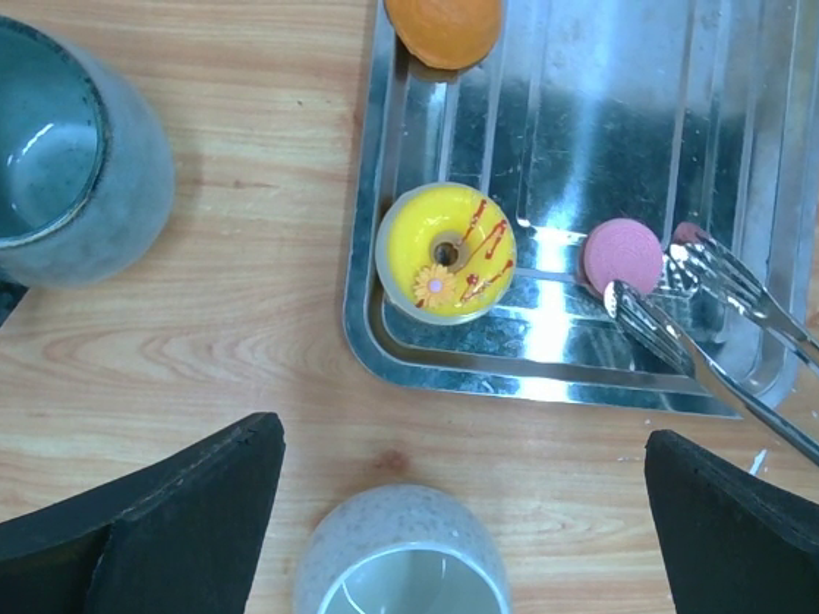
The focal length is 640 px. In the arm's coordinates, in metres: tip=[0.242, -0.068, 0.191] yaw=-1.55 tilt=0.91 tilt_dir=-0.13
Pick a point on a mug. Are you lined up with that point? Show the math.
Mug: at (3, 138)
Going straight down, the gripper lands at: (396, 401)
Error right in the image ≈ -0.179 m
Error up in the image ≈ 0.114 m
Image right, in the arm's axes = (cos(yaw), sin(yaw)) = (cos(-1.55), sin(-1.55)) = (0.021, -1.000)
Image up, in the arm's axes = (-sin(yaw), cos(yaw)) = (1.000, 0.021)
Move = error right · image right + error up · image up = -0.179 · (0.021, -1.000) + 0.114 · (1.000, 0.021) = (0.110, 0.181) m
New position = tip + move = (0.242, -0.068) + (0.110, 0.181) = (0.352, 0.113) m
Distance to move = √(0.110² + 0.181²) = 0.212 m
Lined up (within 0.02 m)? 0.212 ≥ 0.02, so no
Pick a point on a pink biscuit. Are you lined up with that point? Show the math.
Pink biscuit: at (624, 257)
Going straight down, the gripper lands at: (396, 401)
Error right in the image ≈ 0.122 m
Error up in the image ≈ 0.080 m
Image right, in the arm's axes = (cos(yaw), sin(yaw)) = (cos(-1.55), sin(-1.55)) = (0.021, -1.000)
Image up, in the arm's axes = (-sin(yaw), cos(yaw)) = (1.000, 0.021)
Move = error right · image right + error up · image up = 0.122 · (0.021, -1.000) + 0.080 · (1.000, 0.021) = (0.083, -0.120) m
New position = tip + move = (0.242, -0.068) + (0.083, -0.120) = (0.325, -0.188) m
Distance to move = √(0.083² + (-0.120)²) = 0.146 m
Lined up (within 0.02 m)? 0.146 ≥ 0.02, so no
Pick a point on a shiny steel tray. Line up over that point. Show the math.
Shiny steel tray: at (638, 110)
Going straight down, the gripper lands at: (396, 401)
Error right in the image ≈ 0.128 m
Error up in the image ≈ 0.162 m
Image right, in the arm's axes = (cos(yaw), sin(yaw)) = (cos(-1.55), sin(-1.55)) = (0.021, -1.000)
Image up, in the arm's axes = (-sin(yaw), cos(yaw)) = (1.000, 0.021)
Move = error right · image right + error up · image up = 0.128 · (0.021, -1.000) + 0.162 · (1.000, 0.021) = (0.165, -0.125) m
New position = tip + move = (0.242, -0.068) + (0.165, -0.125) = (0.407, -0.193) m
Distance to move = √(0.165² + (-0.125)²) = 0.207 m
Lined up already (within 0.02 m)? 0.207 ≥ 0.02, so no
